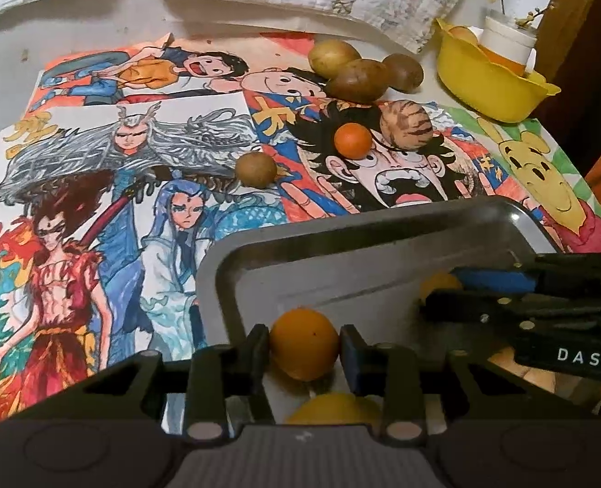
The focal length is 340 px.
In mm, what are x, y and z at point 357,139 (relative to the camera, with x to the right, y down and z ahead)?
(49, -91, 279)

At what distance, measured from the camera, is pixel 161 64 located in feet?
1.117

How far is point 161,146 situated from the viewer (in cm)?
25.2

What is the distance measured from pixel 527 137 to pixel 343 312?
1.532 feet

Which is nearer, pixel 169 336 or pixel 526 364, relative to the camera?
pixel 526 364

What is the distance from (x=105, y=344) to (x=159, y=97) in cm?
25.2

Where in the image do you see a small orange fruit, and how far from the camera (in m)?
(353, 140), 0.280 m

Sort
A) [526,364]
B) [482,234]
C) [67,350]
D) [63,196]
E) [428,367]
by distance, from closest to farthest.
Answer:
1. [428,367]
2. [526,364]
3. [67,350]
4. [63,196]
5. [482,234]

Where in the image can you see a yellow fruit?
(330, 409)

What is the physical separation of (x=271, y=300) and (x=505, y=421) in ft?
0.504

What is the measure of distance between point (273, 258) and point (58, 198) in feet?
0.519

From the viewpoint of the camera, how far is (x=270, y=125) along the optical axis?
0.295 m

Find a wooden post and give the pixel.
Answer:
(594, 15)

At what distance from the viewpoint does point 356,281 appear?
0.704ft

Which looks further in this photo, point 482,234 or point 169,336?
point 482,234

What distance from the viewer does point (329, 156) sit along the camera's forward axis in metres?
0.291

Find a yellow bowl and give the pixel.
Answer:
(484, 84)

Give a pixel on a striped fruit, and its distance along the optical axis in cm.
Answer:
(406,124), 29.2 cm

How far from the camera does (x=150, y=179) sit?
0.728 feet

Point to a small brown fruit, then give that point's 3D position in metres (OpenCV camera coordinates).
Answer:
(256, 168), at (-0.031, -0.053, 0.232)

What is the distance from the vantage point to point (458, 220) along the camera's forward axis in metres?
0.263

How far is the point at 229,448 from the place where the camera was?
5.1 centimetres

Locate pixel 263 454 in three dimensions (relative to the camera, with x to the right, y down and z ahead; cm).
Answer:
(-0.7, 3.6, 5.0)
